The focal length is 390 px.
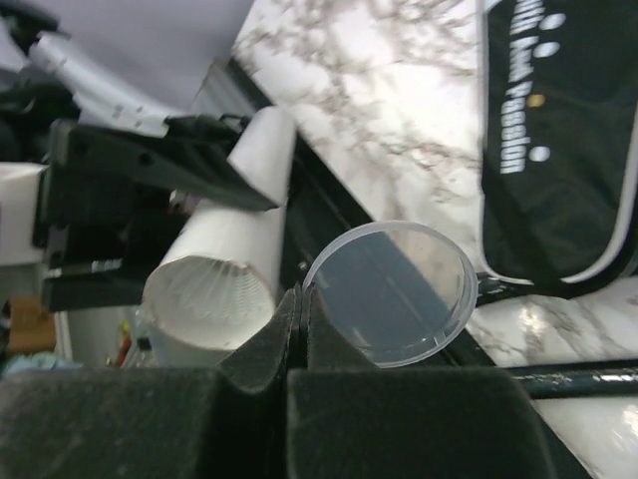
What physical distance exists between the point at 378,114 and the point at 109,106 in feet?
1.083

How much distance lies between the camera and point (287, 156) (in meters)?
0.412

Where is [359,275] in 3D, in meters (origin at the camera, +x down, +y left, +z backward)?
(0.013, -0.014, -0.147)

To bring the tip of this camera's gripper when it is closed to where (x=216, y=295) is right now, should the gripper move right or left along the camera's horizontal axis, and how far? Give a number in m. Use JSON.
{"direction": "left", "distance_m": 0.058}

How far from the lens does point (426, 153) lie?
1.302 feet

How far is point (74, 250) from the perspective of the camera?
25.1cm

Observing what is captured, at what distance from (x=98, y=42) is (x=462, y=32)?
0.579m

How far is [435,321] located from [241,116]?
0.568 m

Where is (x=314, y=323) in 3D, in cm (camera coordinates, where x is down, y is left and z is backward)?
(2.1, 0.2, -10.2)

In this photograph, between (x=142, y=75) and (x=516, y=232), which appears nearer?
(x=516, y=232)

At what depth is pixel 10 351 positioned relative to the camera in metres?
1.824

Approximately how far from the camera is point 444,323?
0.149 meters

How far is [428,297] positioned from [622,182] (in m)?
0.170

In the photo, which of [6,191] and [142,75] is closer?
[6,191]

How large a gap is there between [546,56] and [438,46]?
14.5 cm

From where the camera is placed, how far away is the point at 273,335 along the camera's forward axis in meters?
0.095

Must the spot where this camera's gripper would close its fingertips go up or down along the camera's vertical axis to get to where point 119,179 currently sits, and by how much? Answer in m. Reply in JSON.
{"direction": "up", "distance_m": 0.058}

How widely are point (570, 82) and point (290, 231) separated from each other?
0.353 m

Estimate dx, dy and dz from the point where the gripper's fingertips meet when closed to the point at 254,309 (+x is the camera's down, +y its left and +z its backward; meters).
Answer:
(0.019, 0.032, -0.076)

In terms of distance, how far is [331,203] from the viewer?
48.8cm

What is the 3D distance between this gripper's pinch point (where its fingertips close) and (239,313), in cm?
9.4

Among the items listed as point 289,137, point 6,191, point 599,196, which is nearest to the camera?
point 6,191

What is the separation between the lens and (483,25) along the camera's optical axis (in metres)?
0.340

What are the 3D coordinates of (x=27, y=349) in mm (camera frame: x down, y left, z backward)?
(520, 1416, -1860)

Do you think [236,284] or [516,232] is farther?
[516,232]

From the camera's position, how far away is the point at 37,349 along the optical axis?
6.209 ft

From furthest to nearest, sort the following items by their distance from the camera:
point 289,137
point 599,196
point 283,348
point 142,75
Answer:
1. point 142,75
2. point 289,137
3. point 599,196
4. point 283,348
